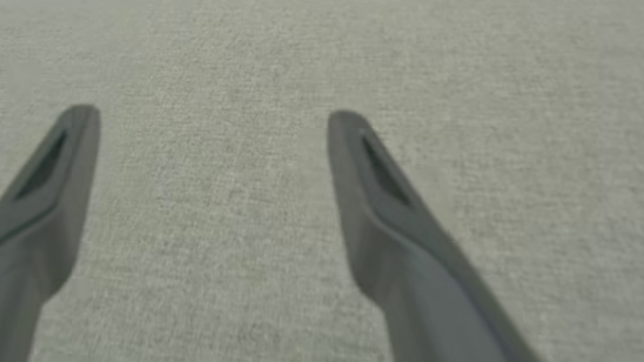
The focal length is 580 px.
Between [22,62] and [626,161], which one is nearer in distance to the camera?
[626,161]

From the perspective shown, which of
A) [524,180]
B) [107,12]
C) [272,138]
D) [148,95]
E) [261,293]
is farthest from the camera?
[107,12]

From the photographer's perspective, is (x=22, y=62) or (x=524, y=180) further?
(x=22, y=62)

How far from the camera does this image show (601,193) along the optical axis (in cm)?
19.6

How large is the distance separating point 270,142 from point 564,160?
101 mm

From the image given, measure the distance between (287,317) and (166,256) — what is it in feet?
0.153

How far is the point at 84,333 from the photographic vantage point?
171 millimetres

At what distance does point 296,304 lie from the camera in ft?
0.570

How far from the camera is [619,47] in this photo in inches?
10.01

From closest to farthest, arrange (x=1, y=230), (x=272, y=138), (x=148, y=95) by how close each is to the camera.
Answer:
(x=1, y=230), (x=272, y=138), (x=148, y=95)

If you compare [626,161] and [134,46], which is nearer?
[626,161]

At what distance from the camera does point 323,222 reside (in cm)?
19.5

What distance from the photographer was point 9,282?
2.68 inches

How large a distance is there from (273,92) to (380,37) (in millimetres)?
66

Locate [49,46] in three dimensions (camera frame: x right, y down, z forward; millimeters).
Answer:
(-160, -78, 313)

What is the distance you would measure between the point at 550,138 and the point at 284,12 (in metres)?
0.164

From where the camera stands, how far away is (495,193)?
0.198m

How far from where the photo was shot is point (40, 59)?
0.979 ft

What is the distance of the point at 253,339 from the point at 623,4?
240 mm

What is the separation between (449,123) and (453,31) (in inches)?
2.94

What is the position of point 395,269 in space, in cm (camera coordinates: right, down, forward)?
(0.9, 1.1, 8.1)

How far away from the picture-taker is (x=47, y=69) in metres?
0.288

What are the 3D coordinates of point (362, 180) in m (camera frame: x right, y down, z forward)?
(0.006, 0.000, 0.091)
